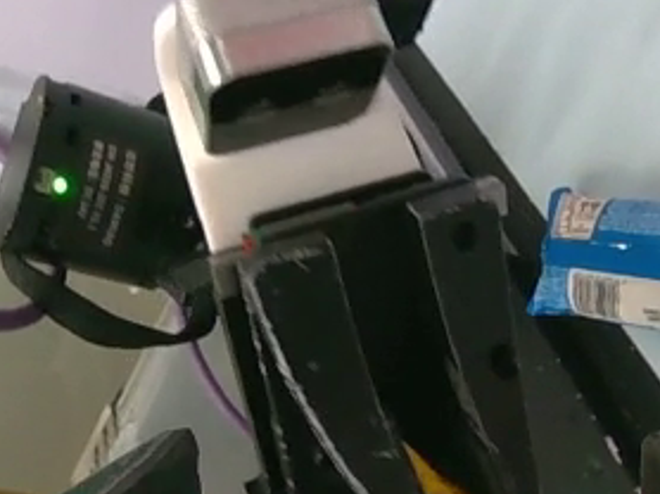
Operator: Can you tell if the point at (179, 219) is more than 20 centimetres away from the camera? Answer yes or no.
Robot: Yes
Operator: Depth of the point at (532, 248) from the viewer?
Robot: 47.8 centimetres from the camera.
Operator: Give me the depth of the point at (312, 264).
Robot: 21.9 centimetres or so.
